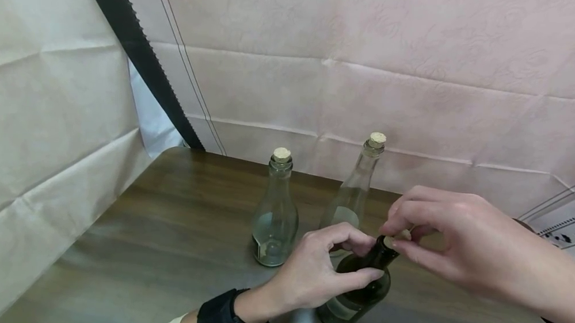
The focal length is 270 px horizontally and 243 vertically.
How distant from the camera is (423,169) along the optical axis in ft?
2.01

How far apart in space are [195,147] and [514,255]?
2.409 feet

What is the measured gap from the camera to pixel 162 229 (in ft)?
1.95

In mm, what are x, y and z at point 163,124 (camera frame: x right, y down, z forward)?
(-306, -102, 709)

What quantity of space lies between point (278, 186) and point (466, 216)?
24.7 cm

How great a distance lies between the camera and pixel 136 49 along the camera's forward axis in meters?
0.49

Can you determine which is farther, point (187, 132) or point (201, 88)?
point (187, 132)

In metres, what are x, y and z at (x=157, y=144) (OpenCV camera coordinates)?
(-0.332, -0.048, 0.737)

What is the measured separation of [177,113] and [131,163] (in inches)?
6.75

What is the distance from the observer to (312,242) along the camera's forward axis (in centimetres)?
30.4

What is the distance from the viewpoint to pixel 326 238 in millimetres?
307

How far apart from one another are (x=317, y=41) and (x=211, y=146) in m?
0.44

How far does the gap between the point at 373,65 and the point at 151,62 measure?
0.39 metres

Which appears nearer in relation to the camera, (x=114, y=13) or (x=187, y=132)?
(x=114, y=13)

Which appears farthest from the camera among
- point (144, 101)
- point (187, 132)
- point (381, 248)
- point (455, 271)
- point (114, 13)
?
point (187, 132)

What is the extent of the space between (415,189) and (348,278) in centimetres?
13.4

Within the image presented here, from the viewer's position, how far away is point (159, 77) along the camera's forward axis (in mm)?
544

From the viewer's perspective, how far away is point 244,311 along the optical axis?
0.31m

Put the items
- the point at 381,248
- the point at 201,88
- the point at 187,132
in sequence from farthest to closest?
the point at 187,132, the point at 201,88, the point at 381,248

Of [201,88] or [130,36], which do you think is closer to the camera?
[130,36]

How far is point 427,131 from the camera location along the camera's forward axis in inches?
20.19

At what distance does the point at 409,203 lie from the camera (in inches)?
9.09

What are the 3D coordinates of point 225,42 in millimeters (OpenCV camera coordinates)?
(-98, -212, 453)
